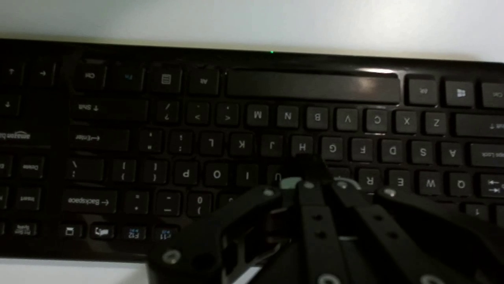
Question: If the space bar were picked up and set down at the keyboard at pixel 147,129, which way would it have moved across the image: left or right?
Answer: left

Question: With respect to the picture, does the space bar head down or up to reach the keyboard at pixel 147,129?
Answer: down

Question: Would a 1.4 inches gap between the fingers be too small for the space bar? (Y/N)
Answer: N

